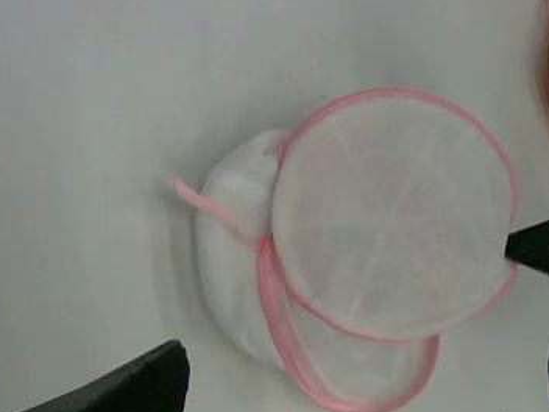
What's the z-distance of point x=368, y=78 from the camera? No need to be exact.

Its depth is about 496mm.

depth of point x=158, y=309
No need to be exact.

Maybe 344mm.

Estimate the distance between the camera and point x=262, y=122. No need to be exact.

The depth is 426mm.

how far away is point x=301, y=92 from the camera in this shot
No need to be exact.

Depth: 454mm.

